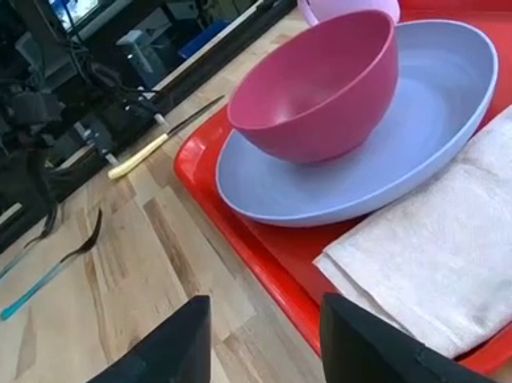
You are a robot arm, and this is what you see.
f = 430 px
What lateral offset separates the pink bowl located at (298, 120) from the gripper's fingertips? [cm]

4.4 centimetres right

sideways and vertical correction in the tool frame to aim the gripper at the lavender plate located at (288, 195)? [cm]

4.8 centimetres right, 4.4 centimetres down

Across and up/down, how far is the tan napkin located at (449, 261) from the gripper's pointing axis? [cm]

12.7 centimetres right, 4.9 centimetres down

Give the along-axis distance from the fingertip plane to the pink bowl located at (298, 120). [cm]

22.7 centimetres

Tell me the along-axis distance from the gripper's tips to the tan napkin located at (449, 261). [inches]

5.6 inches

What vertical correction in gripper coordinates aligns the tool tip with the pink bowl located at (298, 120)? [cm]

2.7 centimetres up

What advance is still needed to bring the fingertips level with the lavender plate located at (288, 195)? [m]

0.280 metres

